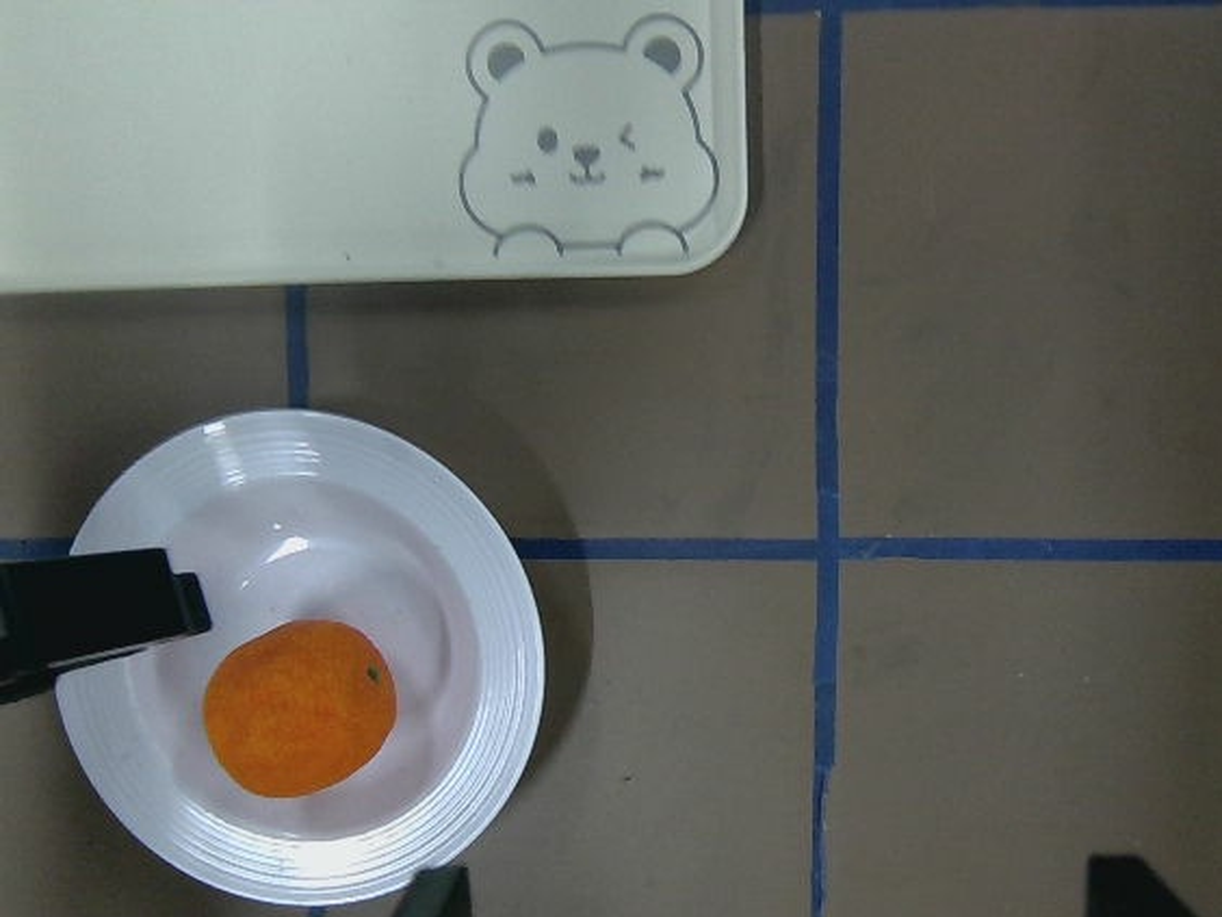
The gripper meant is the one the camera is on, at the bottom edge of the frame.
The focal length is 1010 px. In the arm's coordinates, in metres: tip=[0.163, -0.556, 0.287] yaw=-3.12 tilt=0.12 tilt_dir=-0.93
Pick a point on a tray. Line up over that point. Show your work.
Tray: pixel (196, 141)
Where the gripper would land: (771, 631)
Offset right in the image ≈ -0.257 m
Offset up in the image ≈ 0.231 m
Image right, in the arm's axes = (cos(yaw), sin(yaw)) = (cos(-3.12), sin(-3.12)) = (-1.000, -0.022)
Image up, in the arm's axes = (-sin(yaw), cos(yaw)) = (0.022, -1.000)
Move = offset right × image right + offset up × image up = -0.257 × (-1.000, -0.022) + 0.231 × (0.022, -1.000) = (0.262, -0.225) m
Target = tip + move = (0.163, -0.556) + (0.262, -0.225) = (0.425, -0.781) m
Length of the move = √(0.262² + (-0.225)²) = 0.345 m
Lined up already (within 0.02 m)? 0.345 ≥ 0.02, so no
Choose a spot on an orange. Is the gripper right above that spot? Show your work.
Orange: pixel (300, 699)
Where the gripper would land: (771, 631)
Offset right in the image ≈ -0.194 m
Offset up in the image ≈ -0.016 m
Image right, in the arm's axes = (cos(yaw), sin(yaw)) = (cos(-3.12), sin(-3.12)) = (-1.000, -0.022)
Image up, in the arm's axes = (-sin(yaw), cos(yaw)) = (0.022, -1.000)
Move = offset right × image right + offset up × image up = -0.194 × (-1.000, -0.022) + (-0.016) × (0.022, -1.000) = (0.194, 0.020) m
Target = tip + move = (0.163, -0.556) + (0.194, 0.020) = (0.357, -0.536) m
Length of the move = √(0.194² + 0.020²) = 0.195 m
Lined up (within 0.02 m)? 0.195 ≥ 0.02, so no
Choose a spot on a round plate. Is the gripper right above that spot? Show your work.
Round plate: pixel (300, 514)
Where the gripper would land: (771, 631)
Offset right in the image ≈ -0.214 m
Offset up in the image ≈ 0.060 m
Image right, in the arm's axes = (cos(yaw), sin(yaw)) = (cos(-3.12), sin(-3.12)) = (-1.000, -0.022)
Image up, in the arm's axes = (-sin(yaw), cos(yaw)) = (0.022, -1.000)
Move = offset right × image right + offset up × image up = -0.214 × (-1.000, -0.022) + 0.060 × (0.022, -1.000) = (0.215, -0.055) m
Target = tip + move = (0.163, -0.556) + (0.215, -0.055) = (0.378, -0.611) m
Length of the move = √(0.215² + (-0.055)²) = 0.222 m
Lined up (within 0.02 m)? 0.222 ≥ 0.02, so no
